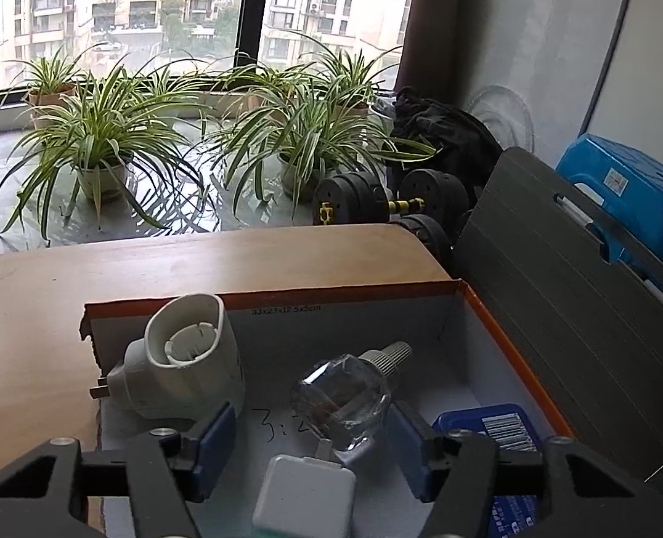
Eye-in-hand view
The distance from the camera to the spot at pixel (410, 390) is 10.3 inches.
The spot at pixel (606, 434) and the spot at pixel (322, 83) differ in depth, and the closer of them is the spot at pixel (606, 434).
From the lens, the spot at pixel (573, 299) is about 25.8 inches away.
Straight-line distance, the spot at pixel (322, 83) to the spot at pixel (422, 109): 14.9 inches.
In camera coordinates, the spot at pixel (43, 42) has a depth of 51.2 inches.
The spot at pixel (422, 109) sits 51.4 inches from the camera.
